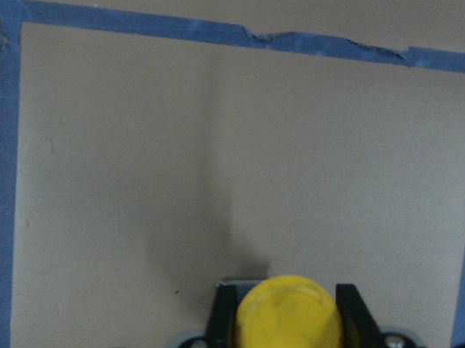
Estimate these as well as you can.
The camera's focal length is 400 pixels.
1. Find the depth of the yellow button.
Roughly 13.8 cm
